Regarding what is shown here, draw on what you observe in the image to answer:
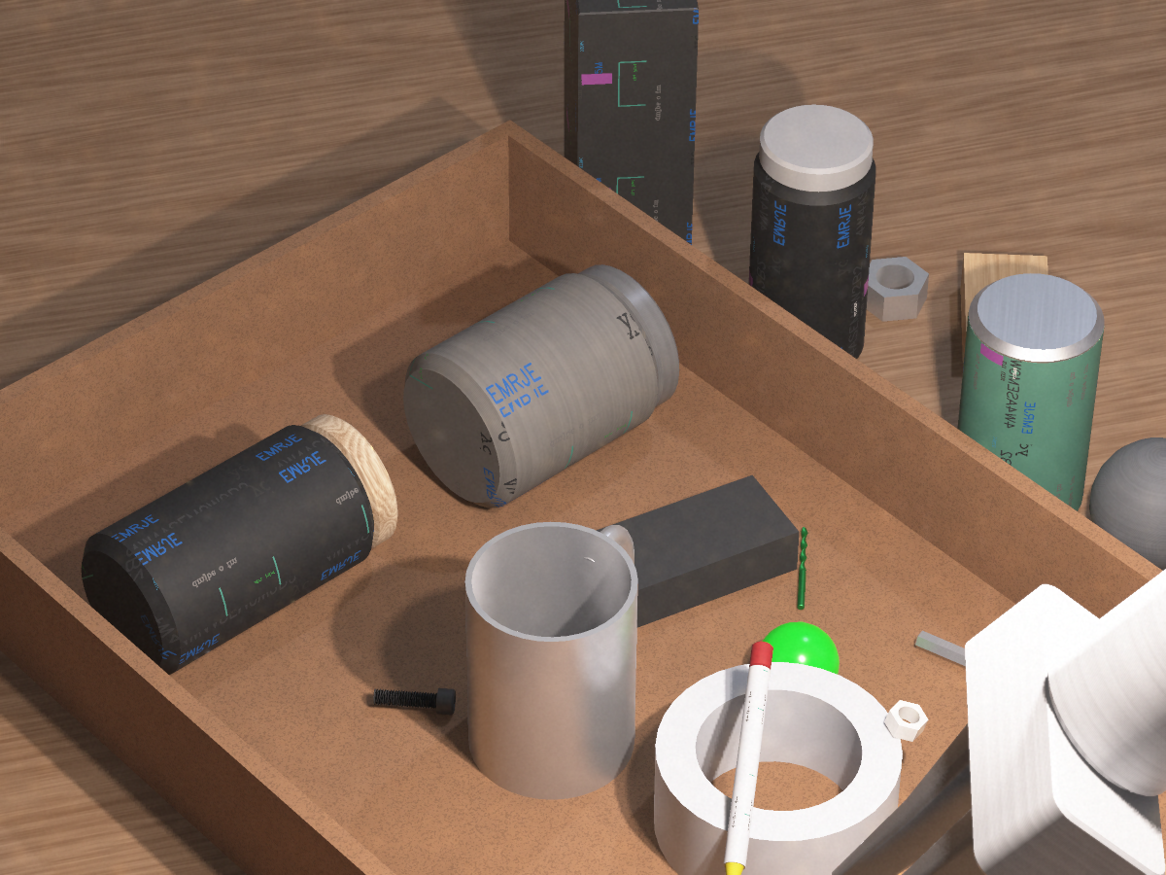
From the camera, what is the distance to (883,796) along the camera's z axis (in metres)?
1.73

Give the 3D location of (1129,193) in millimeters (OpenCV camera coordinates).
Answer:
(304, -135, 2136)

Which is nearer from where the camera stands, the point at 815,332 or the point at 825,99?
the point at 815,332

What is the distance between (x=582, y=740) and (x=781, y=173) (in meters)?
0.33

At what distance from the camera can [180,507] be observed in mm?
1825

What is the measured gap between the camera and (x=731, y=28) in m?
2.25

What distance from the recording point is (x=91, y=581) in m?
1.84

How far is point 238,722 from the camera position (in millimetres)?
1825

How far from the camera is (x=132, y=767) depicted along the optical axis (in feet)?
5.92

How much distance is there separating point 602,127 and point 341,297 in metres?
0.16

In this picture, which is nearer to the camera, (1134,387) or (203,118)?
(1134,387)

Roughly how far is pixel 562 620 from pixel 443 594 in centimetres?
9.5

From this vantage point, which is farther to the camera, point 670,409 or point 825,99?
point 825,99

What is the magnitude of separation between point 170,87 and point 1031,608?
3.367 feet

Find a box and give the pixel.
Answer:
[634, 101]

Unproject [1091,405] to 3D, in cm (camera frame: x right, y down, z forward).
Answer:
(25.0, -1.6, 189.1)

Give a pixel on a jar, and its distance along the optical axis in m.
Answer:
(540, 384), 1.893 m

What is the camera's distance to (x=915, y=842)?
4.324 ft

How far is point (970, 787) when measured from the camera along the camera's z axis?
1301 mm
